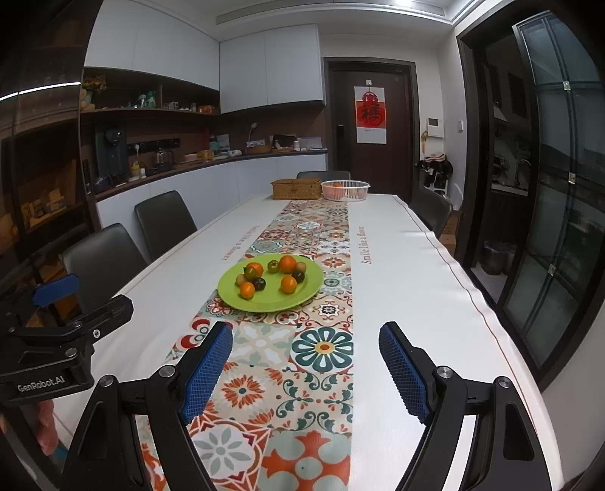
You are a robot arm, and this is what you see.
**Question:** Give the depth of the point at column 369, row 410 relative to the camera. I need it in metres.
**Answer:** It's about 0.230 m away.

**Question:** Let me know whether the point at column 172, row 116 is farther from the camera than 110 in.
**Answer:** no

